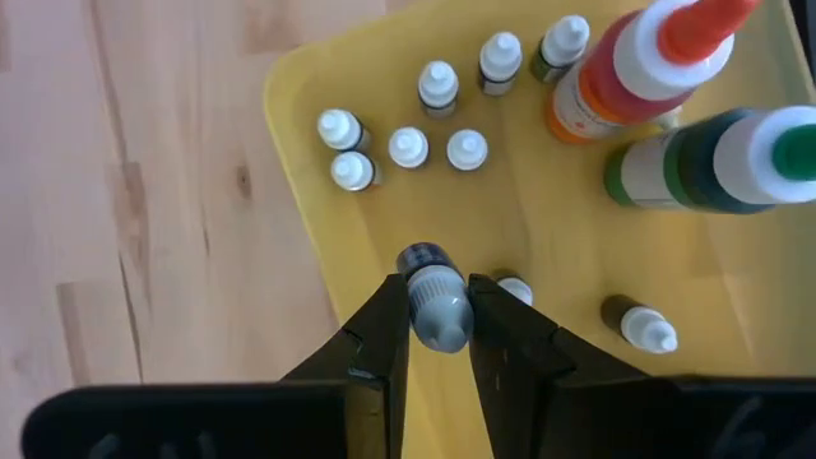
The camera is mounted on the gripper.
- Please tell me the depth of the yellow tray as seen from the camera. Reply in plain English.
- The depth of the yellow tray is 21.8 cm.
- For a 3.8 cm opening, is the white cap seen at x=466, y=144 narrow enough? Write 1 for yes and 0 for no.
- 1
- What's the z-distance of the white cap seen at x=466, y=144 from the camera? Reply in plain English.
- Seen from the camera, the white cap seen at x=466, y=144 lies at a depth of 17.6 cm.
